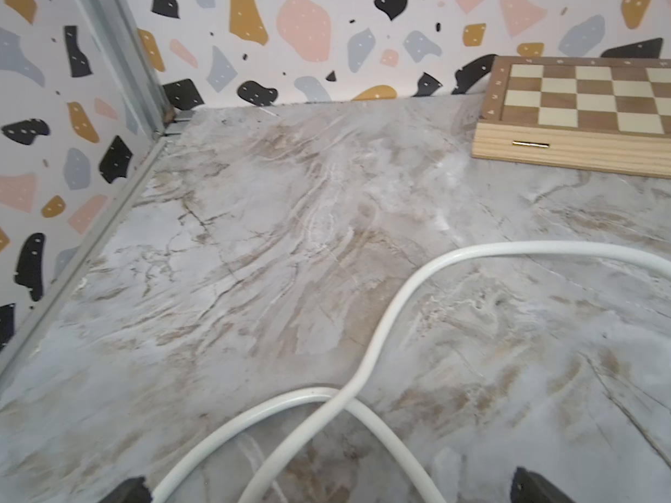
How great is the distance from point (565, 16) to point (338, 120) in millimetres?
233

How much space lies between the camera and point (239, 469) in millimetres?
164

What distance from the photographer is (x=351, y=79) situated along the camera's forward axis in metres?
0.42

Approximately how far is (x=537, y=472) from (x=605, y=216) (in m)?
0.18

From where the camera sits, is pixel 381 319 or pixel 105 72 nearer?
pixel 381 319

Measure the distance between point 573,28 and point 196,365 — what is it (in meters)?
0.44

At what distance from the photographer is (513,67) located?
34.8cm

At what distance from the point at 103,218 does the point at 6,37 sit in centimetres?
15.4

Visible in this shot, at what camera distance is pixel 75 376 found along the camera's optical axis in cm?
20.9

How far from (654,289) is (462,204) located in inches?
4.80

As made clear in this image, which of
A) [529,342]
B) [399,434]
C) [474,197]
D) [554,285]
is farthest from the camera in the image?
[474,197]

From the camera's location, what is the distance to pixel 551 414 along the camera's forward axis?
168 mm

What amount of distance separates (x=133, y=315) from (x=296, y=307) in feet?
0.36

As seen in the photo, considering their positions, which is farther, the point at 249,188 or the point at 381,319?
the point at 249,188

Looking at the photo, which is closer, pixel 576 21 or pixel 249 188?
pixel 249 188

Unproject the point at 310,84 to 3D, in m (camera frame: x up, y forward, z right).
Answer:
(0.174, 0.433, -0.028)

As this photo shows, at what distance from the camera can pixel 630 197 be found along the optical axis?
264mm

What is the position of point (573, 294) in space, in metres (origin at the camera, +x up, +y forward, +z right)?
(-0.024, 0.213, 0.138)

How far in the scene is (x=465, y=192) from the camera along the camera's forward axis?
28.5 cm

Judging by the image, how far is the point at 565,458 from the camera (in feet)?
0.51

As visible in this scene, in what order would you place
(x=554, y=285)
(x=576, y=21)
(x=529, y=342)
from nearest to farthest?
(x=529, y=342) → (x=554, y=285) → (x=576, y=21)

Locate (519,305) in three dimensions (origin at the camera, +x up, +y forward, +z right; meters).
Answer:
(-0.030, 0.212, 0.107)

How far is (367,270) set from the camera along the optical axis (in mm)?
242
